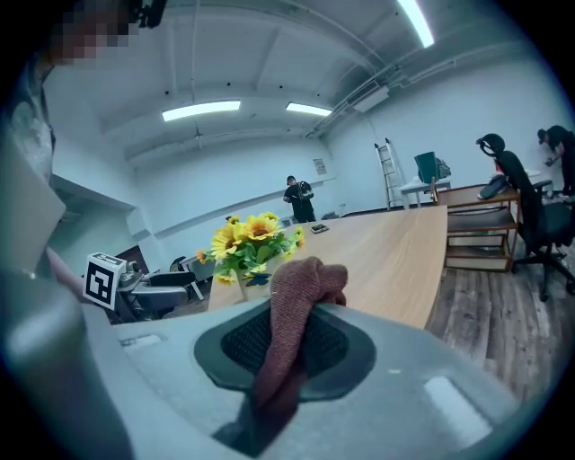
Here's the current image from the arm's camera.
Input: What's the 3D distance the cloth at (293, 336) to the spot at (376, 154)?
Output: 4.62 meters.
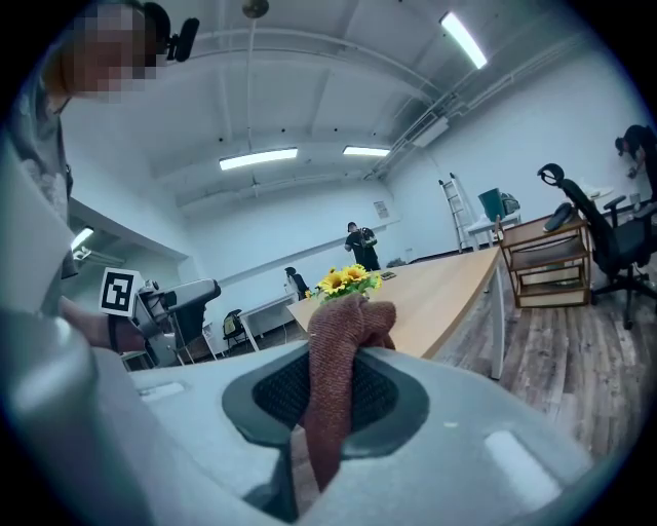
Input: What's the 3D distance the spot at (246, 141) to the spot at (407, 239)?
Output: 5.11 meters.
